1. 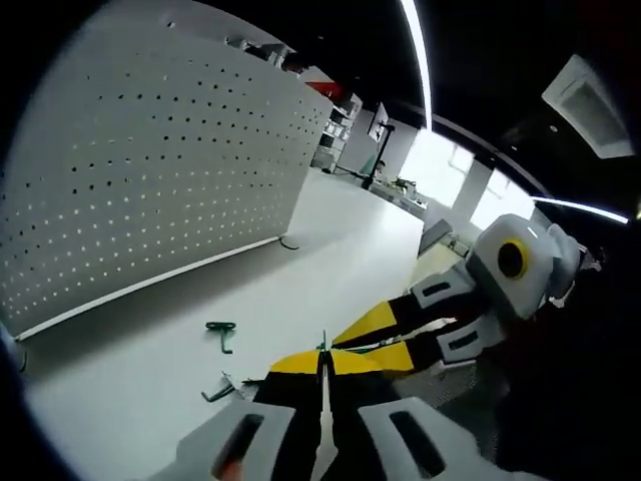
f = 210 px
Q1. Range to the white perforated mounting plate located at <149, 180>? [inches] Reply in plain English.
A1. Depth: 7.7 inches.

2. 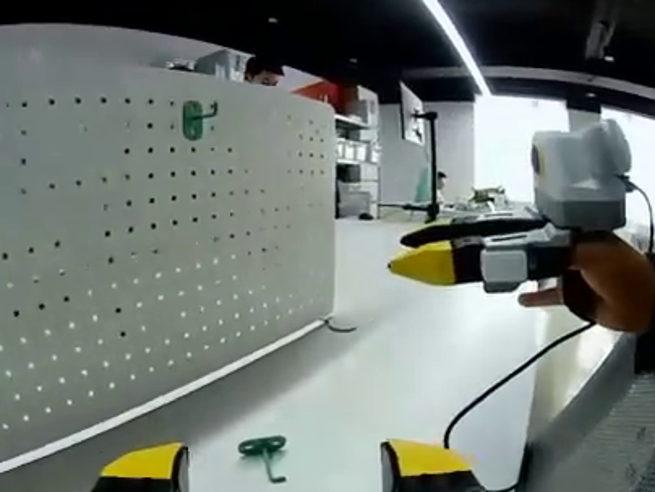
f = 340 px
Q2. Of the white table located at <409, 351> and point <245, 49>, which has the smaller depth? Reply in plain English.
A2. I'd say the white table located at <409, 351>.

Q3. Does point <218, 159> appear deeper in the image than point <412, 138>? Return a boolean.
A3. false

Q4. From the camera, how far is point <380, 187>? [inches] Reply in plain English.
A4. Somewhere near 210.5 inches.

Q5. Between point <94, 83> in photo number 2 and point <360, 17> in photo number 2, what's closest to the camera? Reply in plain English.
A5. Pretty sure it's point <94, 83> in photo number 2.

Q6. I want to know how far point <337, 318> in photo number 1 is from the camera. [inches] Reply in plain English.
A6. Estimated at 15.0 inches.

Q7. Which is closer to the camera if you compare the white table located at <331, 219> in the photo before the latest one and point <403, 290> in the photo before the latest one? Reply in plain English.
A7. Point <403, 290> in the photo before the latest one, I think.

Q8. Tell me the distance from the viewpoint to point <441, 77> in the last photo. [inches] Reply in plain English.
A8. About 183.7 inches from the camera.

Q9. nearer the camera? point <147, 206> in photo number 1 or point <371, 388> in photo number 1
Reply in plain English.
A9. The nearer one is point <371, 388> in photo number 1.

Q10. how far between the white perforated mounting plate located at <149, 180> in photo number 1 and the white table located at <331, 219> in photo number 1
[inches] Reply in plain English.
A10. The distance is about 27.0 inches.

